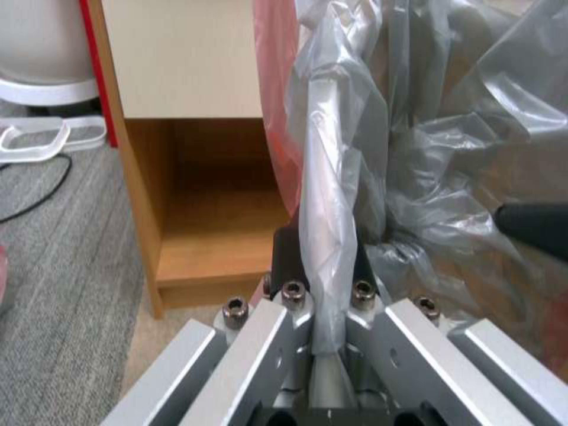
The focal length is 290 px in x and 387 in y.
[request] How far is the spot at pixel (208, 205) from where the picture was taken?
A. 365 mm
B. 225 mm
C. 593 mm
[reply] C.
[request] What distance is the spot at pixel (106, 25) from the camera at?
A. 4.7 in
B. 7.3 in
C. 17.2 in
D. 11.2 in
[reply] D.
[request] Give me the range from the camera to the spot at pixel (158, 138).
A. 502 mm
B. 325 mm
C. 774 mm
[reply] A.
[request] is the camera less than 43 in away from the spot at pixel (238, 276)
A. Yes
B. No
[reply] A.
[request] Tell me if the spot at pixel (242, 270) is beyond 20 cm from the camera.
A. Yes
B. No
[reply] A.
